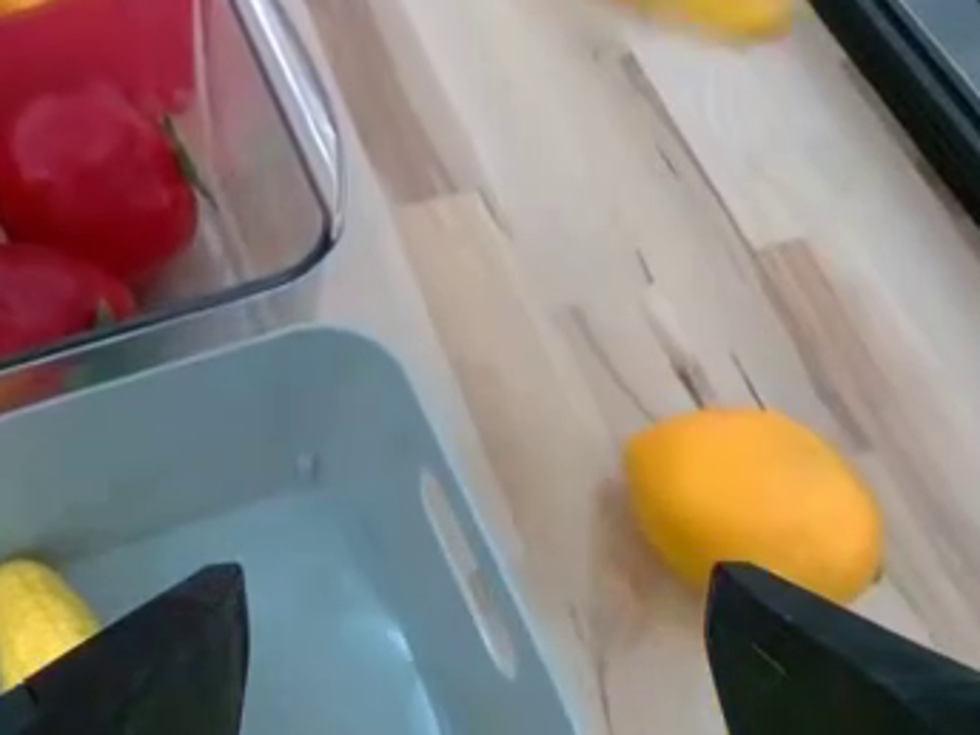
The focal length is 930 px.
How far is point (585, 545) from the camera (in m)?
0.299
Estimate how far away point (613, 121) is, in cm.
38.6
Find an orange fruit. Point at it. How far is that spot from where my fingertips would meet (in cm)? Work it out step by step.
Where the fingertips would meet: pixel (480, 613), depth ≈ 10.9 cm
Orange fruit: pixel (744, 491), depth ≈ 25.5 cm
Ahead = object depth - fingertip depth = 25.5 - 10.9 = 14.6 cm
Right of the fingertips ≈ 8.7 cm
Down from the fingertips ≈ -0.9 cm
Total distance = √(ahead² + right² + down²) = √(14.6² + 8.7² + (-0.9)²) = 17.0 cm
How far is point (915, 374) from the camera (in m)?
0.335
